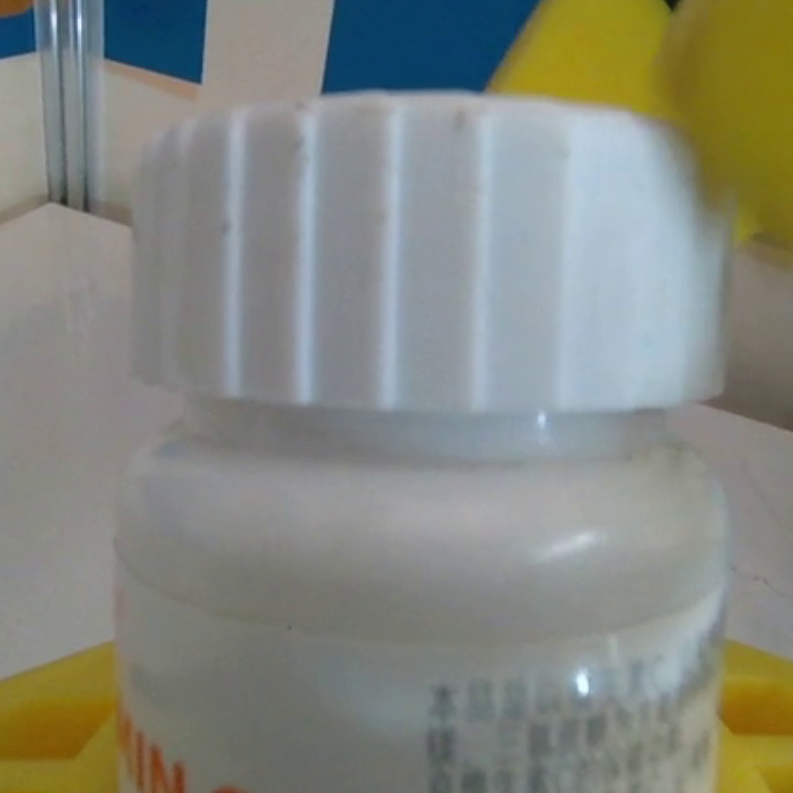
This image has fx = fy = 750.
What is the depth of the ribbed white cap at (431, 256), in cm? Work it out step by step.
Physical size ~ 1.6 cm
Opposite edges: (431, 95), (431, 411)
Size in the image = 411 - 95 = 316 px
Depth = focal length * physical size / size in the image = 750 * 1.6 / 316 = 3.8 cm
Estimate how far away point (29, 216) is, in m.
0.656
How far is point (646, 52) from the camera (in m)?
0.113
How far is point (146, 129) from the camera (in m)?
0.693
